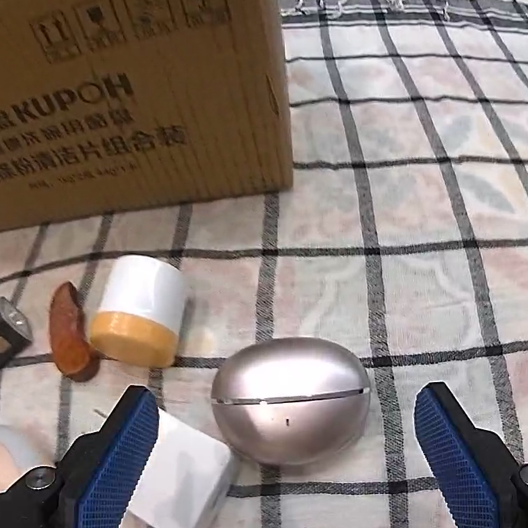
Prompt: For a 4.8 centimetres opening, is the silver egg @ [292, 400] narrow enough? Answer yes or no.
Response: No.

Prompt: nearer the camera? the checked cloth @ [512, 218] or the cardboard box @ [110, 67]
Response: The cardboard box.

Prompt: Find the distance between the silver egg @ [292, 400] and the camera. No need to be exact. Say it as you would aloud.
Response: Fifteen centimetres.

